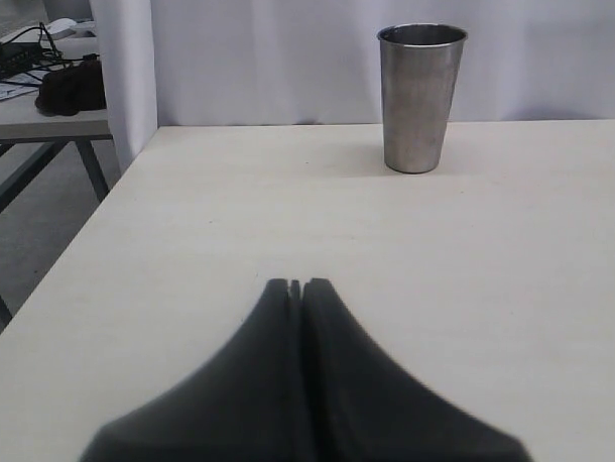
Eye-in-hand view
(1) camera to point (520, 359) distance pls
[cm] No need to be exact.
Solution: 34
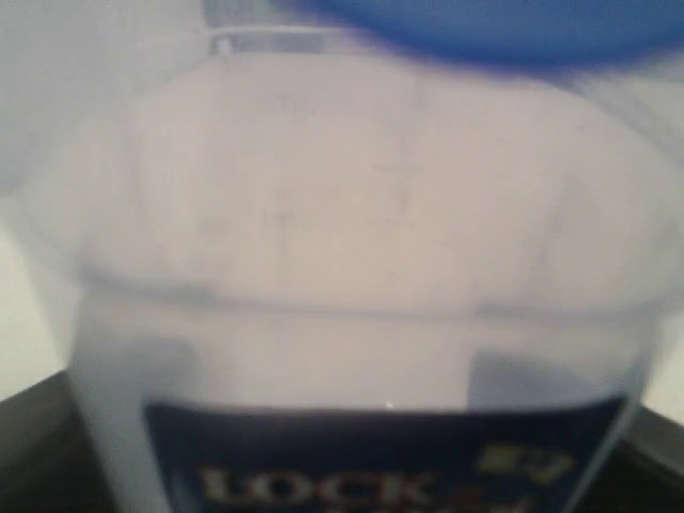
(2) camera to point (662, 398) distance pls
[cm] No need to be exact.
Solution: 22
